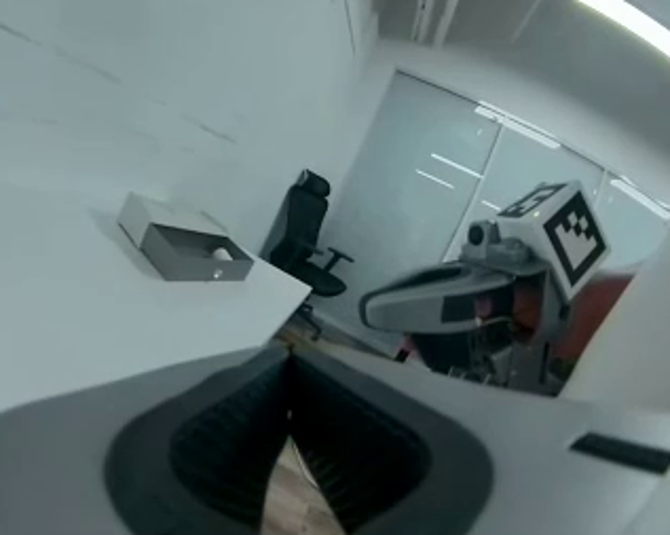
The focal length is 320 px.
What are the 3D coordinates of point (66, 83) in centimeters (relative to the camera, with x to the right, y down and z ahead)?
(-50.8, -32.9, 40.6)

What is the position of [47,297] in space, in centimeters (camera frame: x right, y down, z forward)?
(-33.4, 5.4, 29.5)

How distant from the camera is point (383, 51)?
98.22 inches

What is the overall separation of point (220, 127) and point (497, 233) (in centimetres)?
108.5

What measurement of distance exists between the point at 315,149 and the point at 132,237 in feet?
6.620

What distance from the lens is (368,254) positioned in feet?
9.606

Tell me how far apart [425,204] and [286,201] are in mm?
1243

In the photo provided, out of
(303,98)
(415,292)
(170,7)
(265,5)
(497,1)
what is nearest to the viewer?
(415,292)

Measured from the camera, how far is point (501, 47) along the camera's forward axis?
7.711 ft

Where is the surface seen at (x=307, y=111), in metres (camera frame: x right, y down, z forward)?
(-0.150, -0.936, 1.755)

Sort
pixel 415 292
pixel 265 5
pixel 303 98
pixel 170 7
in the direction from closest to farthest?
pixel 415 292
pixel 170 7
pixel 265 5
pixel 303 98

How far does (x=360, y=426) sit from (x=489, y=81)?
321.3 cm

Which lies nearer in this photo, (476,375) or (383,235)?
(476,375)

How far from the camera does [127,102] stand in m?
0.585

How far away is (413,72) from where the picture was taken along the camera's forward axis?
252.1 cm

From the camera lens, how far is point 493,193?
2692 millimetres

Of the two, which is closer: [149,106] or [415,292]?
[415,292]

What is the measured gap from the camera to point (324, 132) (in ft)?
7.677

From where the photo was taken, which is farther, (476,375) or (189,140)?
(189,140)

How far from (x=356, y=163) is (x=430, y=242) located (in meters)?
0.965

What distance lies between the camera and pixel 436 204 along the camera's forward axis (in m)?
2.778

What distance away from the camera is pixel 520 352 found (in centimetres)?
22.8

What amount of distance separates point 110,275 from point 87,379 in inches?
8.97
